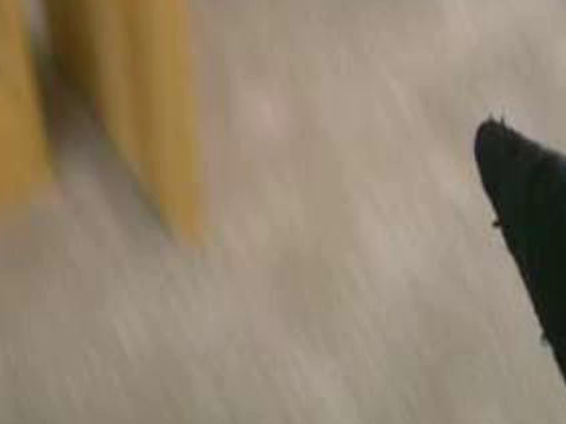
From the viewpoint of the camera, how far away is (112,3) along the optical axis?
2.001ft

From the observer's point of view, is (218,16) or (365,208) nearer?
(365,208)

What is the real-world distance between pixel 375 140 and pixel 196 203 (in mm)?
246

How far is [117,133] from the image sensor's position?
73.2 cm

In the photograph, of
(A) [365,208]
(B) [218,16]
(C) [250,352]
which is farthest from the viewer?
(B) [218,16]

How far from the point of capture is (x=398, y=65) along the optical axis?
2.914ft

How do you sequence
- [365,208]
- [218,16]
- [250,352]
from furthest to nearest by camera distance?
1. [218,16]
2. [365,208]
3. [250,352]

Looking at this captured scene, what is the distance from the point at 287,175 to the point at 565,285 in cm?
64.4

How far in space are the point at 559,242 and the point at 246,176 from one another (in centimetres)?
64.7

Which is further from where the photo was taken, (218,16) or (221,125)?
(218,16)

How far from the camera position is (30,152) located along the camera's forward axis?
66.6cm

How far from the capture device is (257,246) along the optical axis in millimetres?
682

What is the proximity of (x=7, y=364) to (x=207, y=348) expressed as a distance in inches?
7.41

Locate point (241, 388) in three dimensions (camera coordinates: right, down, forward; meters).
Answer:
(-0.039, 0.116, 0.581)

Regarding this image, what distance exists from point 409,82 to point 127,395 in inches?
19.04

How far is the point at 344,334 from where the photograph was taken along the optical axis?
2.033 ft

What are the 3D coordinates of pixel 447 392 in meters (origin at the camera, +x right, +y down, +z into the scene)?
(0.133, 0.113, 0.589)

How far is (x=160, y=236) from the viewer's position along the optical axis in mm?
684

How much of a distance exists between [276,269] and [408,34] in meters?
0.395

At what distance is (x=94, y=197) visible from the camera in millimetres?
714

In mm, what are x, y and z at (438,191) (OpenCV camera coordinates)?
(162, -18, 742)

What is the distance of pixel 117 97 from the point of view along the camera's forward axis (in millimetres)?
690
